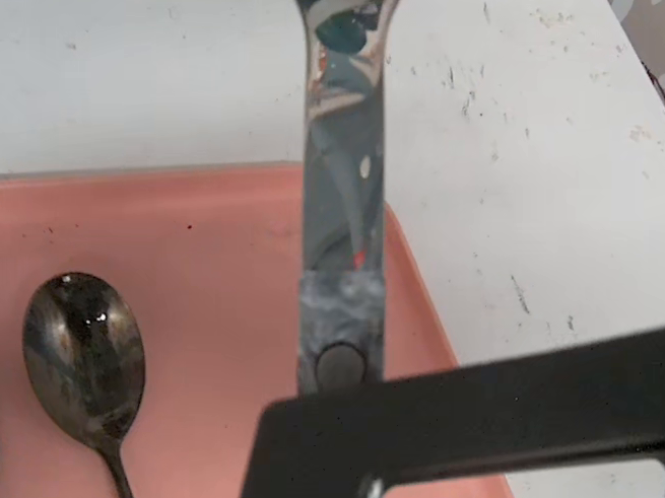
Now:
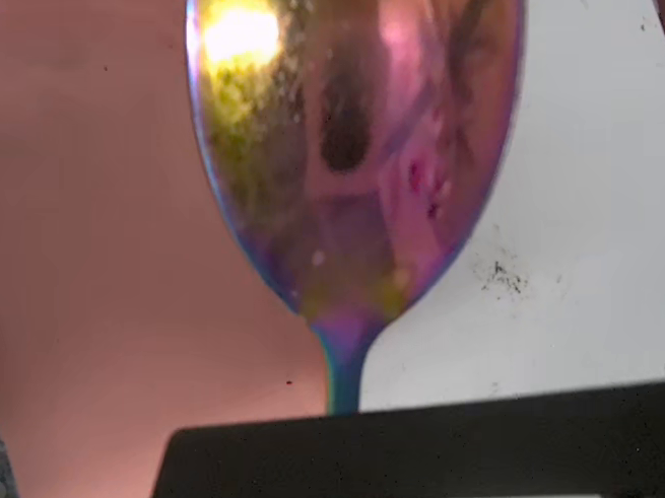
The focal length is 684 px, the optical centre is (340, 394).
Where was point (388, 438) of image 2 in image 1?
moved
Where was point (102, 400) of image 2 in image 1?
hidden
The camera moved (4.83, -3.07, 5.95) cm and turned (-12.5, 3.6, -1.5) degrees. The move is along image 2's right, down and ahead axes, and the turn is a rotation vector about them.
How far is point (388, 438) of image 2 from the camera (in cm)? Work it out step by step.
Match in image 1: it moved, so can't triangulate
Estimated depth ≈ 7.5 cm
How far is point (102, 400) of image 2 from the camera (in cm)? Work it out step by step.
Match in image 1: hidden, so can't triangulate
Estimated depth ≈ 20.8 cm
